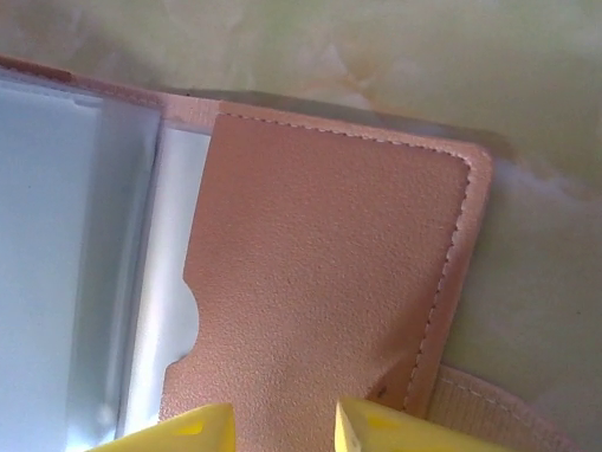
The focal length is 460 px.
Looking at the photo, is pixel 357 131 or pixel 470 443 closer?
pixel 470 443

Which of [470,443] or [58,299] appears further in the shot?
[58,299]

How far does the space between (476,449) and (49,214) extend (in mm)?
99

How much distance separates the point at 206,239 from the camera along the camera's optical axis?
0.103 metres

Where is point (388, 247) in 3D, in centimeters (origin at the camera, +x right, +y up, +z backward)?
(1.7, -0.4, -9.0)

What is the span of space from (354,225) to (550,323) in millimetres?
39

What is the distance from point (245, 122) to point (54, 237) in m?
0.052

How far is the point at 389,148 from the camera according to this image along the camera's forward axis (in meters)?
0.090

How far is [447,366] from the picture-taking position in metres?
0.089

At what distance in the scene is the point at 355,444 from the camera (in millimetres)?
73

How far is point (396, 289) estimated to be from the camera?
89 millimetres

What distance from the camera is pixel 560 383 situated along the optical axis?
8.2cm

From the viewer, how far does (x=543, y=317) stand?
8.3cm

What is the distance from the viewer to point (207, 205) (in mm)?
103

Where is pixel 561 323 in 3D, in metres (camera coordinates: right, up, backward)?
(0.045, -0.017, -0.082)

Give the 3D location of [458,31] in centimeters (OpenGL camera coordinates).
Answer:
(2.9, 3.6, -8.8)

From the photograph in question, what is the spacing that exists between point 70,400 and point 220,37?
96mm

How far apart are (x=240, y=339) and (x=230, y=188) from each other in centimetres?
3.3

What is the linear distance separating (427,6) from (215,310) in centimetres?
7.5

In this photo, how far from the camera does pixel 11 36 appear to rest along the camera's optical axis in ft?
0.465
